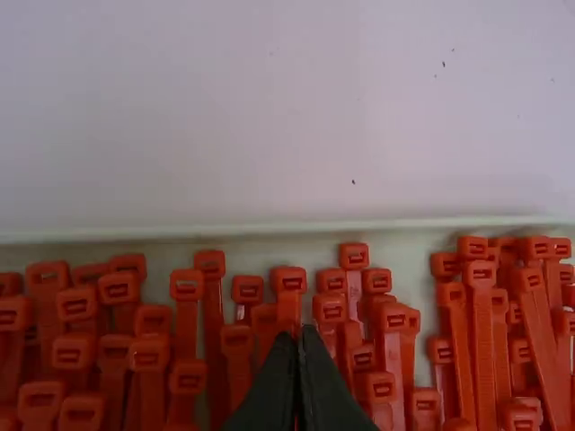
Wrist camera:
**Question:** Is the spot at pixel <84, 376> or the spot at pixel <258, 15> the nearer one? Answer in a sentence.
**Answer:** The spot at pixel <84, 376> is nearer the lens.

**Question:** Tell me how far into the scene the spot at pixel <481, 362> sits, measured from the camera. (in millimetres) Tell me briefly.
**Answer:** 113 millimetres or so.

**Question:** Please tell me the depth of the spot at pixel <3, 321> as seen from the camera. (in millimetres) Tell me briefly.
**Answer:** 86 millimetres or so.

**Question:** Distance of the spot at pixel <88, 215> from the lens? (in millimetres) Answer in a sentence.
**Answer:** The spot at pixel <88, 215> sits about 106 millimetres away.

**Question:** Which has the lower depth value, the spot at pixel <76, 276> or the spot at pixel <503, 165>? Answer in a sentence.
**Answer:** That's the spot at pixel <76, 276>.

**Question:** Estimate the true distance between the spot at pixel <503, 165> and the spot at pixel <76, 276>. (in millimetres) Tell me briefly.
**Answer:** Straight line: 160 millimetres.

